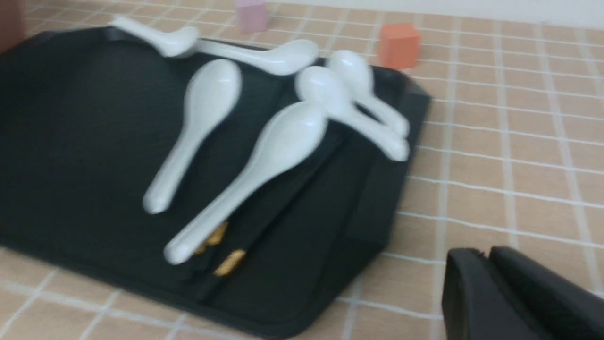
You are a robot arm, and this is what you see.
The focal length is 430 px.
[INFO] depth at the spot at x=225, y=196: 12.1 in
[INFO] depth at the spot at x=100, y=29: 20.6 in
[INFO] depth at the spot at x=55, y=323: 10.2 in
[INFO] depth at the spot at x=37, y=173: 13.9 in
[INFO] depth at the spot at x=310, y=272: 10.9 in
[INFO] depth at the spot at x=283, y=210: 12.5 in
